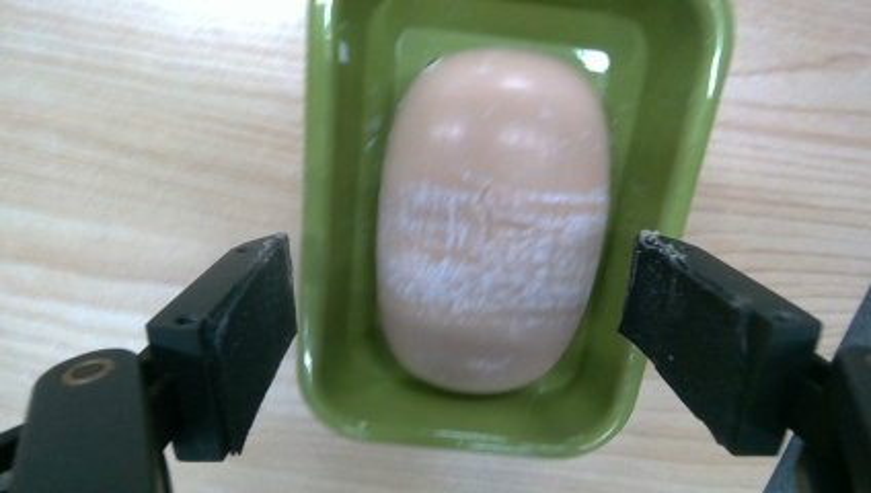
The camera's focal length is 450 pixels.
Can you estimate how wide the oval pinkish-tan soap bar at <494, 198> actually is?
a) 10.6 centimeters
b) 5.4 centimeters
b
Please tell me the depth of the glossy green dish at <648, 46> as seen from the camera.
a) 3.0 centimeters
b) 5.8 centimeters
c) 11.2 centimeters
c
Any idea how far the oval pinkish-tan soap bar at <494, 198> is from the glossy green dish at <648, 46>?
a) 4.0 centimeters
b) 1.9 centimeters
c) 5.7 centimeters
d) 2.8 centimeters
c
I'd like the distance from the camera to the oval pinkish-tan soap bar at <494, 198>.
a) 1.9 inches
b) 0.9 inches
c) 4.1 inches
c
